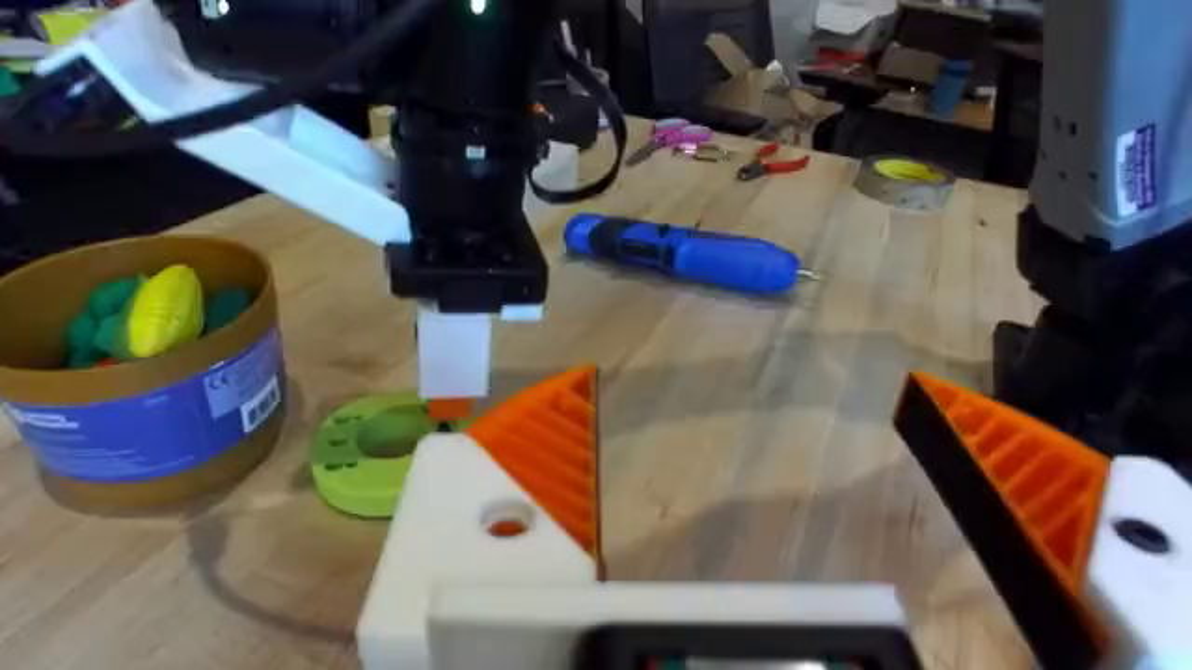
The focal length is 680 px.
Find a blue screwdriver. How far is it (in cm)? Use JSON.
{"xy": [680, 255], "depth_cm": 57.3}
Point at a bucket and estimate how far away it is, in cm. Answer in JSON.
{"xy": [138, 402], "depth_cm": 30.8}
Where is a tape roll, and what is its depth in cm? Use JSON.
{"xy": [909, 181], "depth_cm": 76.4}
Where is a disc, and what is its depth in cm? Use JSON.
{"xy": [364, 456], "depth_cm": 36.7}
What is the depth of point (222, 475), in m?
0.359
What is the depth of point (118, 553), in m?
0.332
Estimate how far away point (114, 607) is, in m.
0.308
